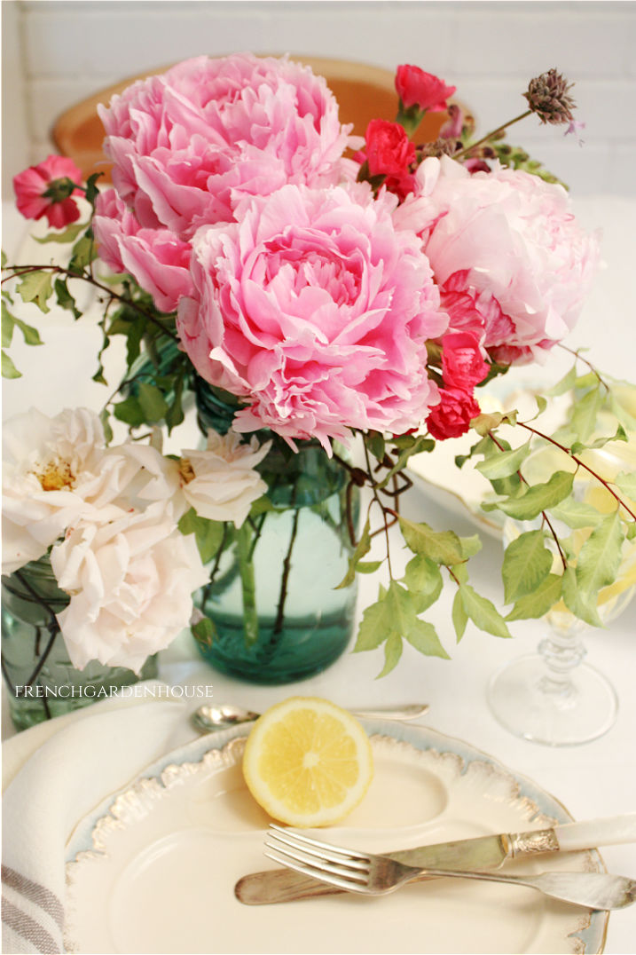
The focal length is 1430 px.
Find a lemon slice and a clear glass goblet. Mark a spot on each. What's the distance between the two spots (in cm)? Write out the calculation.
Lemon slice: pixel (308, 761), depth ≈ 72.3 cm
Clear glass goblet: pixel (559, 657), depth ≈ 79.0 cm
Offset in the image plane ≈ 14.5 cm
Depth offset = 79.0 - 72.3 = 6.7 cm
Distance = sqrt(offset in the image plane^2 + depth offset^2) = sqrt(14.5^2 + 6.7^2) = 16.0 cm
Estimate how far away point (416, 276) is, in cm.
57.5
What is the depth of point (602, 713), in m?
0.79
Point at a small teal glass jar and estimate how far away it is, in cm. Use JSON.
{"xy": [284, 564], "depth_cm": 75.3}
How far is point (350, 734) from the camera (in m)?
0.73
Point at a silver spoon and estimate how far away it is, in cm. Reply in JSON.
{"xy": [241, 714], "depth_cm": 76.7}
